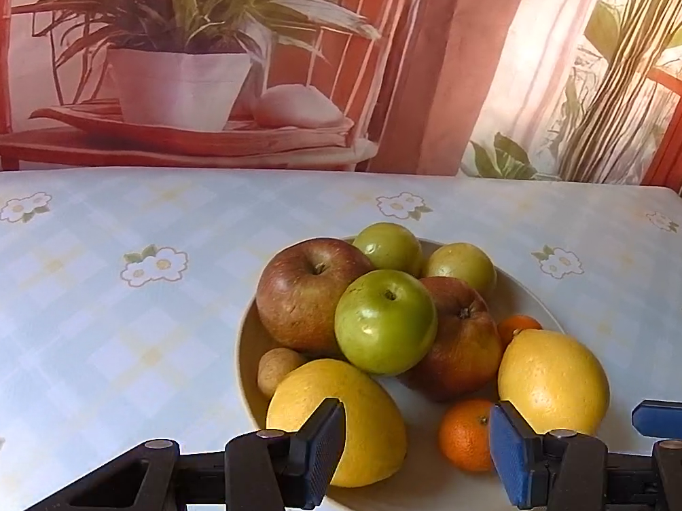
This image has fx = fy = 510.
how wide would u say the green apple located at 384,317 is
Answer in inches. About 1.7 inches.
